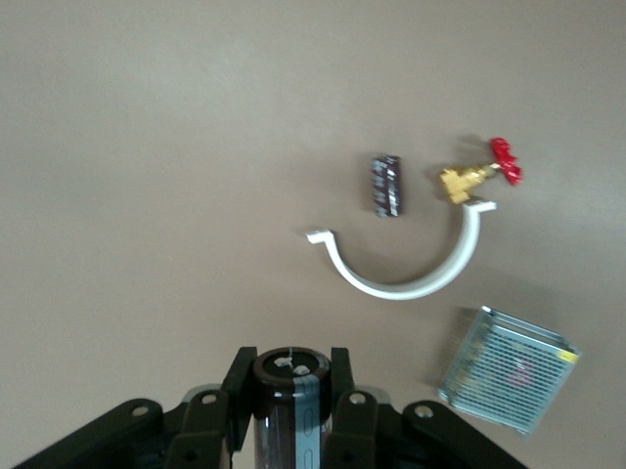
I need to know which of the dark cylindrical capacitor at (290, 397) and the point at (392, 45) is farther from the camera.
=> point at (392, 45)
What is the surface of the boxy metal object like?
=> It is covered in a regular grid of small holes.
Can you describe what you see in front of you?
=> My black gripper holds a dark cylinder above a plain greyish surface where a smaller dark cylinder, a brass fitting with a red handle, a white curved handle and a perforated metal box are lying.
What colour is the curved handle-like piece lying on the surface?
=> White
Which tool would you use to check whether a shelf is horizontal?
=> A spirit level
